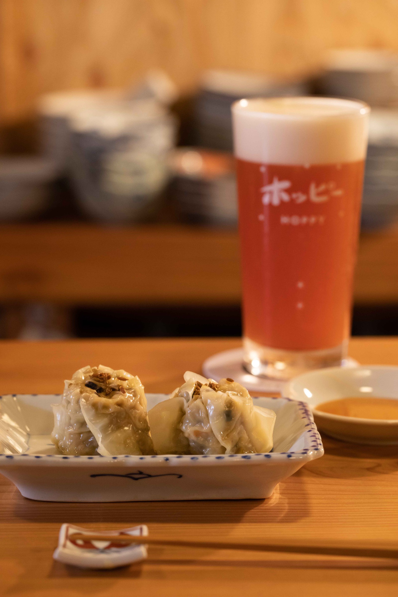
(1) How wide is the tall drinking glass at pixel <299, 228> from the gripper's point of view (mm)? Number only.
Solution: 69
(2) At what distance from the camera does the tall drinking glass at pixel <299, 228> appear (mm)? Number only.
Solution: 606
(3) How long does the ceramic chopstick rest at pixel <99, 548> measure from end to end (mm)? Number only.
Solution: 38
(4) How long is the round coaster at pixel <244, 378> physically (mm)? Number only.
Solution: 94
(5) how long is the tall drinking glass at pixel <299, 228>
Answer in mm. Number only.
Solution: 165
(6) Tell me the distance between the ceramic chopstick rest at pixel <99, 548> and the tall drinking glass at pixel <299, 228>. Answer in mm. Number only.
Solution: 240
